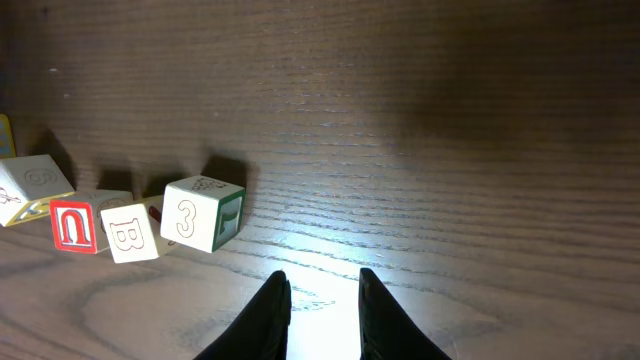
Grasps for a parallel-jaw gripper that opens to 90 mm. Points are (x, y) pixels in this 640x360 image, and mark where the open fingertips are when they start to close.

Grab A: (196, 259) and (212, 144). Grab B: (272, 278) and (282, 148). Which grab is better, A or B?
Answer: A

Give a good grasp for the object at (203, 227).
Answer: [[175, 151], [246, 264]]

